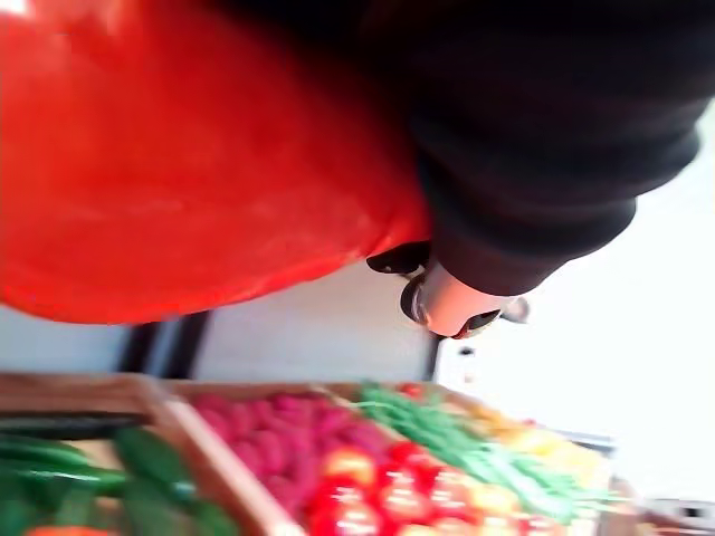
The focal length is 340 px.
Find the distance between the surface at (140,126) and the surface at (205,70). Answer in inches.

The Euclidean distance from the surface at (140,126) to the surface at (205,70) measures 0.9 in.

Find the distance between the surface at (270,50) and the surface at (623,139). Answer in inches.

The Euclidean distance from the surface at (270,50) to the surface at (623,139) measures 4.0 in.

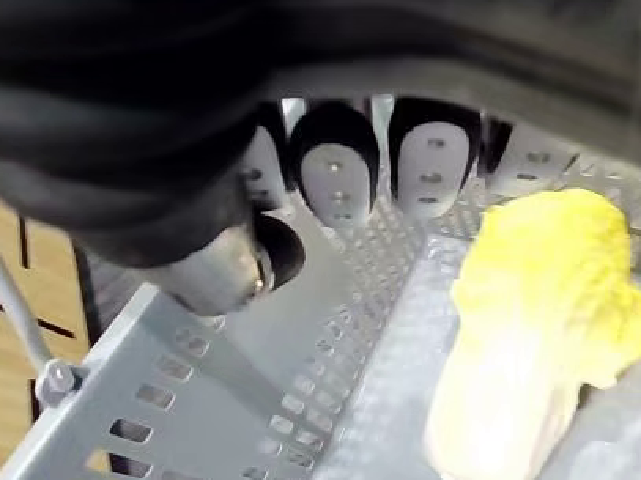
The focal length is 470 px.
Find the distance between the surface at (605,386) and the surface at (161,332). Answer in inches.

The Euclidean distance from the surface at (605,386) to the surface at (161,332) measures 9.7 in.

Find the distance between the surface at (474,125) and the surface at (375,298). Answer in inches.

The Euclidean distance from the surface at (474,125) to the surface at (375,298) measures 10.1 in.

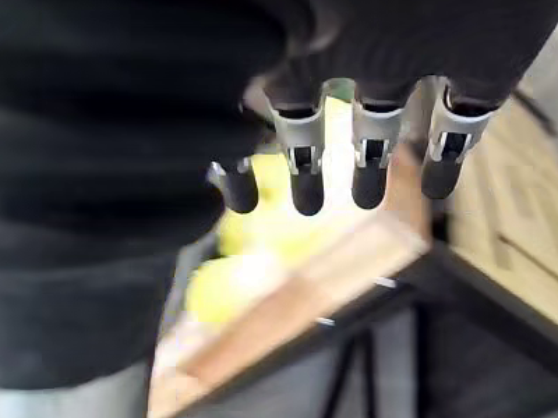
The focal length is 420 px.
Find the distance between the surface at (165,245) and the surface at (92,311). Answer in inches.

The Euclidean distance from the surface at (165,245) to the surface at (92,311) measures 0.7 in.

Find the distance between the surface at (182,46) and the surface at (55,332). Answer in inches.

The Euclidean distance from the surface at (182,46) to the surface at (55,332) measures 1.9 in.

